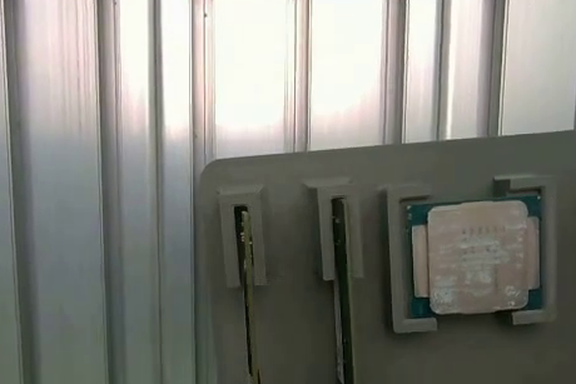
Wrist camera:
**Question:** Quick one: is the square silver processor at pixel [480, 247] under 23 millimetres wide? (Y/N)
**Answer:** N

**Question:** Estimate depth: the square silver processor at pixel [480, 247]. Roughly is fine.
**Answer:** 189 millimetres

